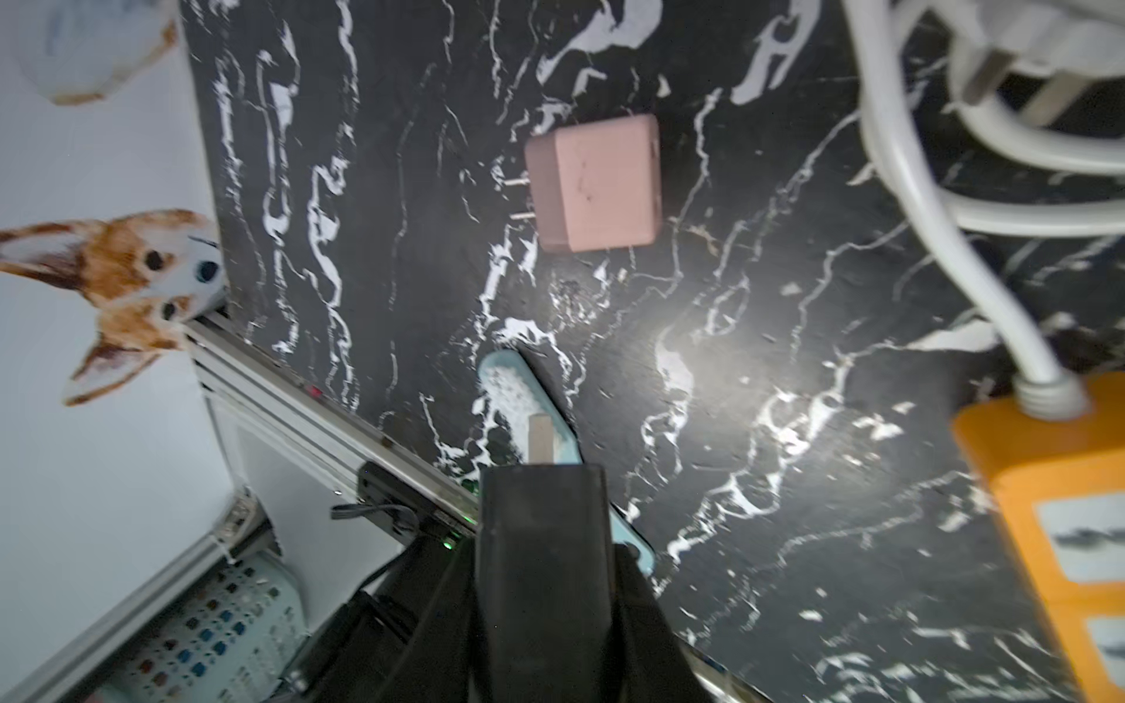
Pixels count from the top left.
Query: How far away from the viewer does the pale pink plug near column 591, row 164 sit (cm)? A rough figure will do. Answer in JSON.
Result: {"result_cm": 14}
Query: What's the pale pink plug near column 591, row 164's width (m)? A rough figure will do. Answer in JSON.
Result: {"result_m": 0.05}
